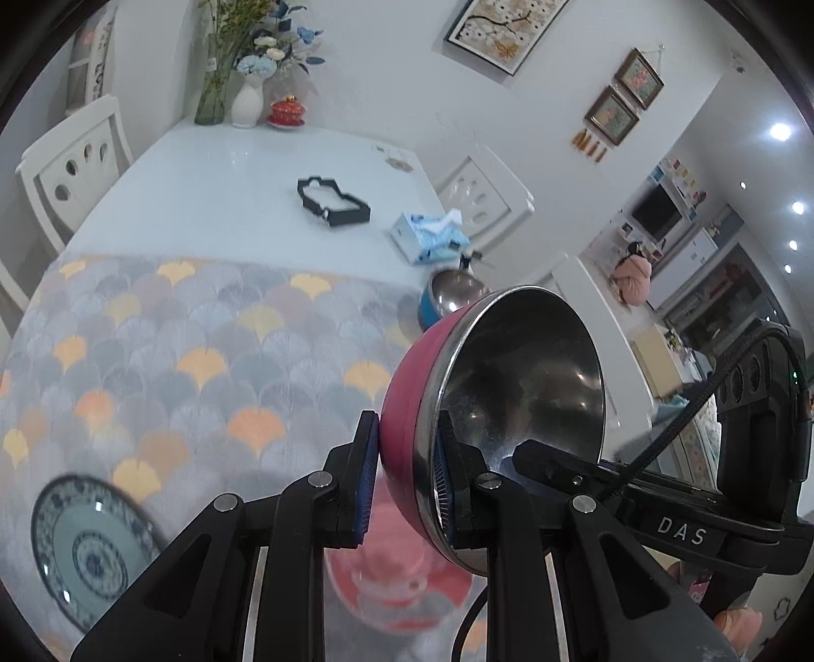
Question: More than 0.19 meters wide: is that true of the tissue box @ (430, 236)?
Answer: No

Question: What distance separates the patterned mat @ (203, 356) from the white table @ (229, 188) in m?
Answer: 0.370 meters

Question: Tell me the distance between the camera and the patterned mat @ (203, 356). Measure in m.
Answer: 0.291 meters

